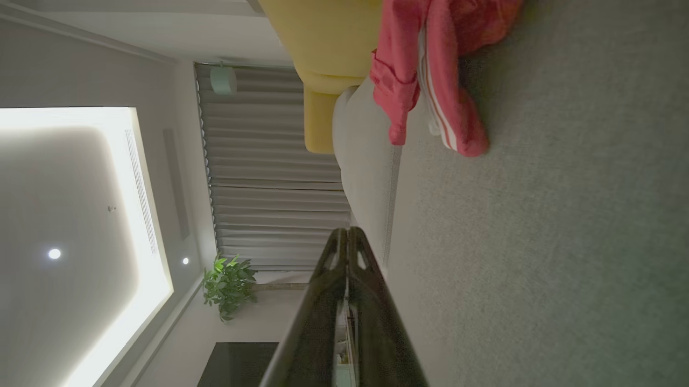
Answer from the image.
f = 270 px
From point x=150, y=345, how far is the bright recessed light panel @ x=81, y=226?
~1.42m
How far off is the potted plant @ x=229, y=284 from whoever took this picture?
Close to 3.26m.
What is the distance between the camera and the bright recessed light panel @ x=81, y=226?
The bright recessed light panel @ x=81, y=226 sits about 2.20m away.
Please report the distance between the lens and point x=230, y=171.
I'd say 3.64m.
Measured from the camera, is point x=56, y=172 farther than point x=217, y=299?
no
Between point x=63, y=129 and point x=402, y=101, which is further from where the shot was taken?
Point x=63, y=129 sits farther back.
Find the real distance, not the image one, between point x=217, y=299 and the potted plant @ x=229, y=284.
Best guess: 0.29m.
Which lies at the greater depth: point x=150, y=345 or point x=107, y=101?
It would be point x=150, y=345.
